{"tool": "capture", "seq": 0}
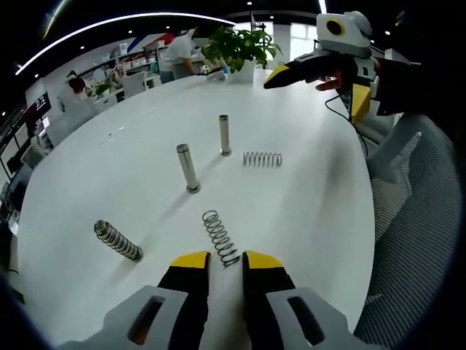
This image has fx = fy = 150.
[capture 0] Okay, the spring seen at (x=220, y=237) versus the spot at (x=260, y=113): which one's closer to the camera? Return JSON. {"value": "spring seen at (x=220, y=237)"}
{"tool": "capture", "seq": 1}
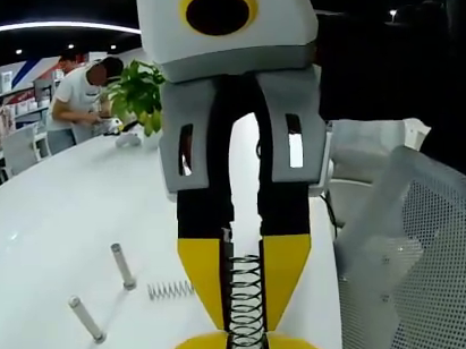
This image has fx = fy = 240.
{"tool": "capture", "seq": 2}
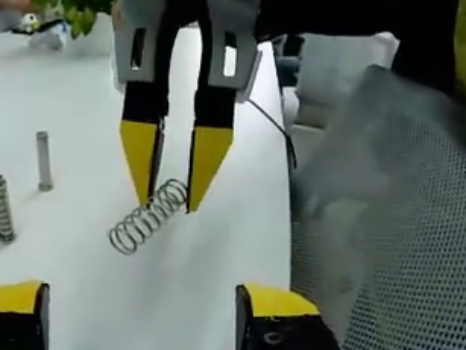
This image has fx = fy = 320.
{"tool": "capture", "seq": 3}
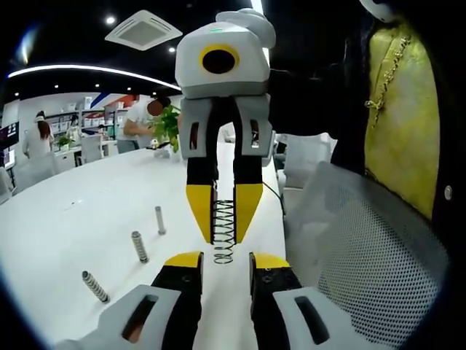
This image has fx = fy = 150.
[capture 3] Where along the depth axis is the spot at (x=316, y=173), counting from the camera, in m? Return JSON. {"value_m": 0.303}
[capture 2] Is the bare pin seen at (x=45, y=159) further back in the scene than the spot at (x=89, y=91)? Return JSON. {"value": false}
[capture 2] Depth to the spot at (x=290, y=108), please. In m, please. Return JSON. {"value_m": 1.111}
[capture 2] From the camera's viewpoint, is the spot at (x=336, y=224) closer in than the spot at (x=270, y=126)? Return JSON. {"value": true}
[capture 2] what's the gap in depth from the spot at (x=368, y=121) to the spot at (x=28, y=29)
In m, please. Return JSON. {"value_m": 0.719}
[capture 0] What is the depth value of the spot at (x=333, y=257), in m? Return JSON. {"value_m": 0.108}
